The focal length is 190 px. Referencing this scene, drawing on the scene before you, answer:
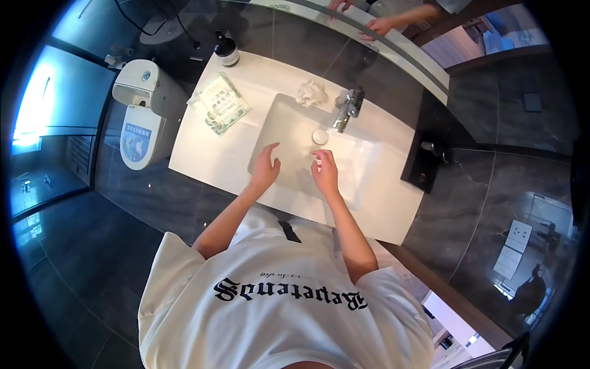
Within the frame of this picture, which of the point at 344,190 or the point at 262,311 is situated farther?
the point at 344,190

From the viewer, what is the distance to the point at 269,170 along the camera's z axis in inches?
20.81

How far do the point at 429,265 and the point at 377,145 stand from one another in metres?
0.577

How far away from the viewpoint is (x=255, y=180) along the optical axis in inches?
19.72

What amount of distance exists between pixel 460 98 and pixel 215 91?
4.165 ft

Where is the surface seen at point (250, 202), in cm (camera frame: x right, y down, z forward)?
(-12.5, 4.8, 48.1)

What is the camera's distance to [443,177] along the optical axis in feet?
2.258

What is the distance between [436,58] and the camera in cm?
144.9

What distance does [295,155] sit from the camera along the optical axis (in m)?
0.807

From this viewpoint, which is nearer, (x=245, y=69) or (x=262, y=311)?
(x=262, y=311)

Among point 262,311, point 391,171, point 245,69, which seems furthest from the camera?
point 391,171

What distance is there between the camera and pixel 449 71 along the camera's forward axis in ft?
2.396

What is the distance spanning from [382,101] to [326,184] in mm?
437

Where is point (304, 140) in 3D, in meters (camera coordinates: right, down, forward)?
(0.025, -0.189, 0.810)

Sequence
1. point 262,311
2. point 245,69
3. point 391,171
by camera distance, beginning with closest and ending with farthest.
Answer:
point 262,311
point 245,69
point 391,171

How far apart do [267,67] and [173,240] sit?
0.634 metres

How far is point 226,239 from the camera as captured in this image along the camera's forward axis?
414mm

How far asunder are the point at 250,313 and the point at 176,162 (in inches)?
24.79

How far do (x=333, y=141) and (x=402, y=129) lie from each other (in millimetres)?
327

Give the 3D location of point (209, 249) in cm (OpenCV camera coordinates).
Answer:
(-20.3, 15.0, 37.9)

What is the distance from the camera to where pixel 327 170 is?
564 millimetres

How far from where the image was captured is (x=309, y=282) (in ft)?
0.966

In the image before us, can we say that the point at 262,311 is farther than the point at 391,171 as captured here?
No
